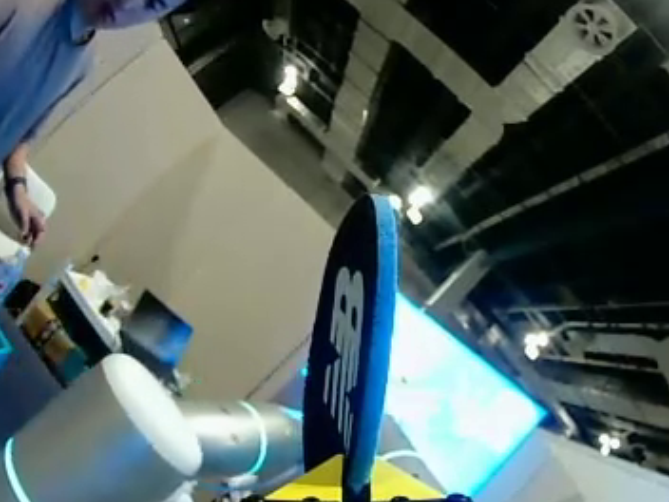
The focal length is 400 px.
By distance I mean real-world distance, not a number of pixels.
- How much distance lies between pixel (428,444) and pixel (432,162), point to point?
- 14.9 ft
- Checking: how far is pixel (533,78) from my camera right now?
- 10.8 ft
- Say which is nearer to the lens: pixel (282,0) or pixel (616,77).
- pixel (616,77)
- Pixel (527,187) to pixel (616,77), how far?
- 6.6 ft
